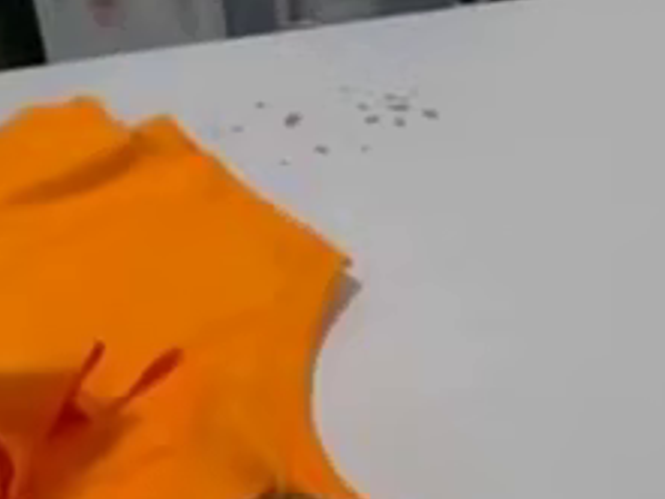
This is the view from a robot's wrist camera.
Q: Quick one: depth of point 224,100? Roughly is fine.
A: 55 centimetres.
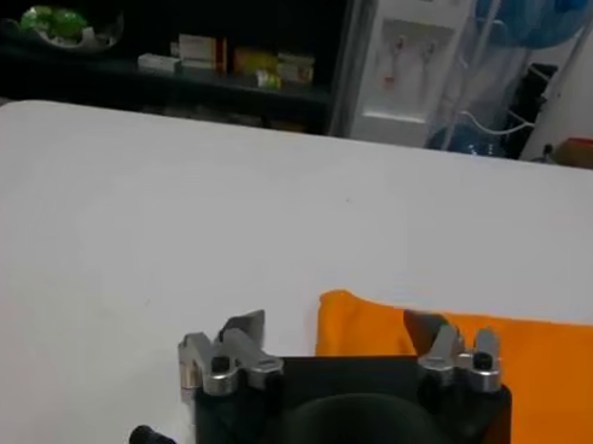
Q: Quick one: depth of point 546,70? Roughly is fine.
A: 154 centimetres.
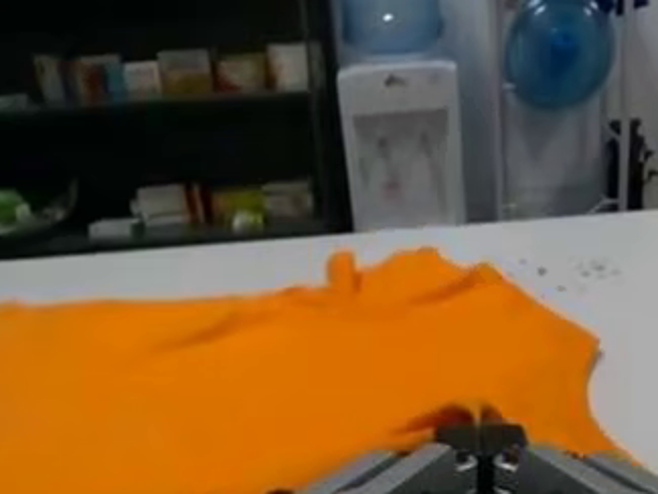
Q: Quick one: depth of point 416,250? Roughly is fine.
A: 70 centimetres.
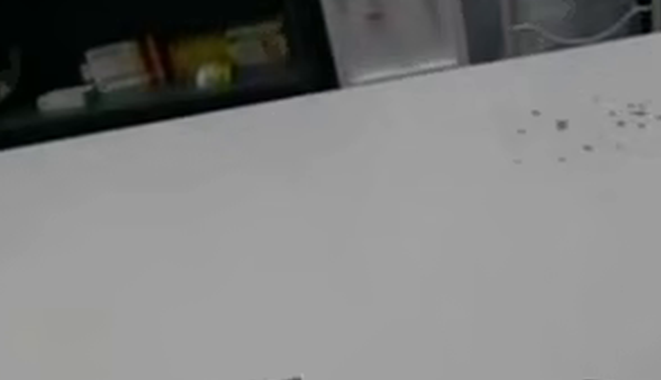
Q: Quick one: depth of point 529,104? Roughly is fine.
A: 57 centimetres.
